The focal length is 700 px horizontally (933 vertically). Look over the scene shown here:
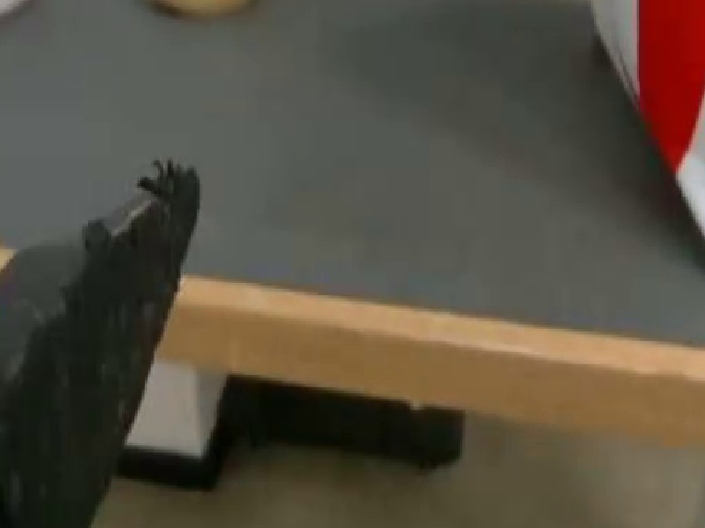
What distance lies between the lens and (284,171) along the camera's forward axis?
34.4cm

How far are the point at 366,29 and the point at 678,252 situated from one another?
0.27m

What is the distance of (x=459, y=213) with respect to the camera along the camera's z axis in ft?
1.04

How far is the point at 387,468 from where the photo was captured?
1298mm

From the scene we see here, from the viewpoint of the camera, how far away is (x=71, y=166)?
1.143ft

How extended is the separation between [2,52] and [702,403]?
421mm

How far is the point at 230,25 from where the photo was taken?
0.49 m

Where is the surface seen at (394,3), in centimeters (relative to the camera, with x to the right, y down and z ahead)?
(3.5, -15.6, 54.8)

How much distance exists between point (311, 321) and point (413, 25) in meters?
0.28

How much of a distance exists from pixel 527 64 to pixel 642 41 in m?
0.17

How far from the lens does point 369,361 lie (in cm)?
27.3

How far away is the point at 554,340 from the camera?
25.8cm

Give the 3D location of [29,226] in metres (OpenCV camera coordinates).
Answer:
(-0.134, -0.013, 0.310)

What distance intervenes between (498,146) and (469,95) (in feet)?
0.18

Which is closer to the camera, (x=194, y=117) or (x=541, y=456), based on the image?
(x=194, y=117)

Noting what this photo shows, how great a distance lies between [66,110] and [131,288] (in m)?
0.31

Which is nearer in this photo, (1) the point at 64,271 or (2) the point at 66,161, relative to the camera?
(1) the point at 64,271

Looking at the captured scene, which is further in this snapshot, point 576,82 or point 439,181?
point 576,82

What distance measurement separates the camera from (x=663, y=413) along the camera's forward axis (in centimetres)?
25.6

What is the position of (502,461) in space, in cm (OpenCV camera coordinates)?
(28.3, 27.3, 130.2)

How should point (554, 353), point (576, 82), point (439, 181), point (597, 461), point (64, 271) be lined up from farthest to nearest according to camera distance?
point (597, 461) > point (576, 82) > point (439, 181) > point (554, 353) > point (64, 271)

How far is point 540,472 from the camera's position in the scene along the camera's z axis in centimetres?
127.8

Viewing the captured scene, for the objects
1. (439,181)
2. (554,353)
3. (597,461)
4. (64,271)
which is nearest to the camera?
(64,271)
